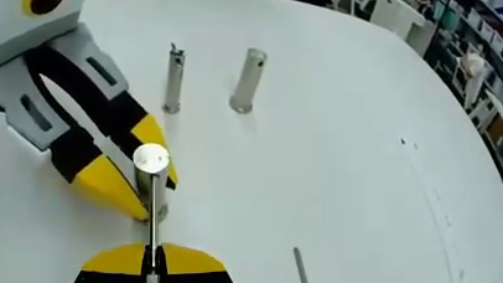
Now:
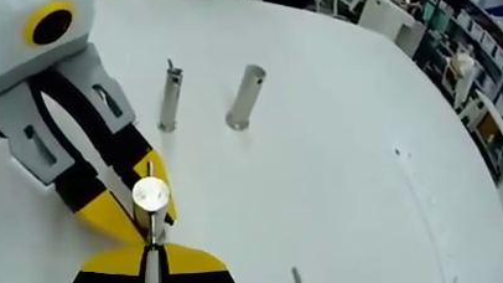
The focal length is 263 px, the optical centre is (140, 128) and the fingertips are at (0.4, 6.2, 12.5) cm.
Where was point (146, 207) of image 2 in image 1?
[147, 169]
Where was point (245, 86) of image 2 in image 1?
[247, 69]
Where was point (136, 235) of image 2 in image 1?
[136, 201]
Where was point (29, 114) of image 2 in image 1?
[25, 85]
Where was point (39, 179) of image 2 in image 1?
[34, 145]
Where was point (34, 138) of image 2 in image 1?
[30, 107]
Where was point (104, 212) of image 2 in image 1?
[102, 176]
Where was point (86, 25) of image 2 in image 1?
[78, 0]
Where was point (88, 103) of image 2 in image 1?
[83, 74]
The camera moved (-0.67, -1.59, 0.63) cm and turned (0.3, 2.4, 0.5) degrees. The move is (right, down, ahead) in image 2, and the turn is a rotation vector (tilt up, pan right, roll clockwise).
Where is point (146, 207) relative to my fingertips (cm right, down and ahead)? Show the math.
In image 1: (147, 169)
Lens distortion: small
Corrected for the turn = (147, 169) rotated by (-0.3, -2.4, -0.5) degrees = (136, 170)
Shift in y = 170 - 207 = -37 px
Pixels from centre = 170 - 128 = 42 px
Depth = (focal length · move down - pixels from centre · move ahead) / shift = (263 · (-1.59) - 42 · 0.63) / (-37) = (-418.17 - 26.46) / (-37) = -444.63 / (-37) = 12.0 cm
Right of the camera = (x - centre x) · depth / focal length = (146 - 140) · 12.0 / 263 = 0.3 cm
Down from the camera = (y - centre y) · depth / focal length = (207 - 128) · 12.0 / 263 = 3.6 cm
Offset = (right, down, depth) - fingertips = (0.3, 3.6, 12.0) - (0.4, 6.2, 12.5) = (-0.1, -2.6, -0.5) cm
Is that point where the fingertips would close? no
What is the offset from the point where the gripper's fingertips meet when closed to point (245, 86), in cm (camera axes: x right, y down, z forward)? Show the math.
In image 1: (247, 69)
Lens distortion: too large to triangulate
Estimated depth ≈ 21.9 cm
Right of the camera ≈ 9.4 cm
Down from the camera ≈ -3.7 cm
Offset = (right, down, depth) - fingertips = (9.4, -3.7, 21.9) - (0.4, 6.2, 12.5) = (9.0, -9.9, 9.4) cm
Is that point where the fingertips would close? no
